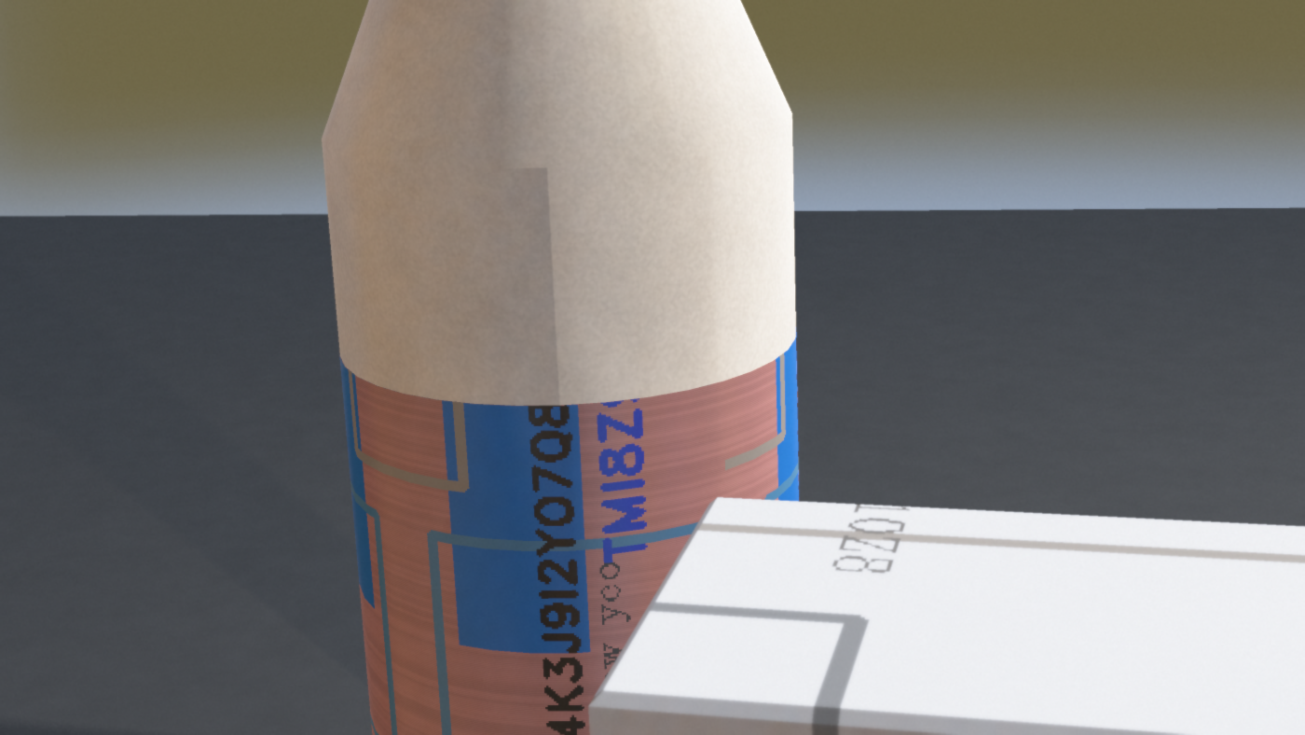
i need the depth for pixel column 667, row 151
~11 inches.
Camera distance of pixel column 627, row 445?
~12 inches.
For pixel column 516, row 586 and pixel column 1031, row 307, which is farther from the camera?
Pixel column 1031, row 307.
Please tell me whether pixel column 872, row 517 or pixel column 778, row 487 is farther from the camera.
Pixel column 778, row 487.
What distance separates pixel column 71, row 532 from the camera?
~110 inches.
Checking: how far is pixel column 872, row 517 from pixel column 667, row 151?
~6 inches.
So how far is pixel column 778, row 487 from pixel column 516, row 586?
~2 inches.
